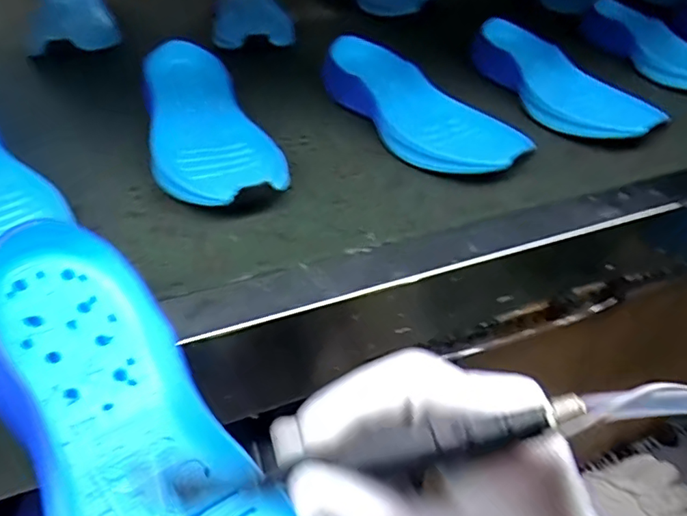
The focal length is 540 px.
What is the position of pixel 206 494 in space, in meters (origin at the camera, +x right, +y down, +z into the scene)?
(-0.064, 0.110, 0.251)

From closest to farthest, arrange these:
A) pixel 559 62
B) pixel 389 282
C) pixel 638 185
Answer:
1. pixel 389 282
2. pixel 638 185
3. pixel 559 62

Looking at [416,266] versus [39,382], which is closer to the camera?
[39,382]

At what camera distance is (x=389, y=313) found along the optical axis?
0.38 metres

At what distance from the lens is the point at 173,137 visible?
1.443ft

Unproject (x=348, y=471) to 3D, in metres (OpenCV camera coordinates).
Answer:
(0.002, 0.069, 0.176)

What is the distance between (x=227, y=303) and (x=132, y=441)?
0.11 m

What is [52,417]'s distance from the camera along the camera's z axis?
0.767ft

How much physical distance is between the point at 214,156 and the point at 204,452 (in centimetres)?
24.8

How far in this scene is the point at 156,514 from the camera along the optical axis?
236 mm

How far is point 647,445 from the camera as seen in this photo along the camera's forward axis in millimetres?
752

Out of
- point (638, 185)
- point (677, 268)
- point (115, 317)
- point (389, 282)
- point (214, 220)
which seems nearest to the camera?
point (115, 317)

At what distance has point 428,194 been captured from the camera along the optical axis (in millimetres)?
453

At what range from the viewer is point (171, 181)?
41.0cm

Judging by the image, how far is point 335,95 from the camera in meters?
0.55

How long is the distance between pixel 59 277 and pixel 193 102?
24.7 centimetres

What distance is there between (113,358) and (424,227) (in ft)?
0.79

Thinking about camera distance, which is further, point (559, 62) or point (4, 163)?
point (559, 62)

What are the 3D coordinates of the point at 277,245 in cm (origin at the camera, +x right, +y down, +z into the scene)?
(-4.8, -0.9, 38.8)

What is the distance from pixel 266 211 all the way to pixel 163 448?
8.19 inches

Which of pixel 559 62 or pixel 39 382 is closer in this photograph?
pixel 39 382

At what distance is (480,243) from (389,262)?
2.89 inches

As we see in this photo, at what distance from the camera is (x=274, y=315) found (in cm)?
33.6
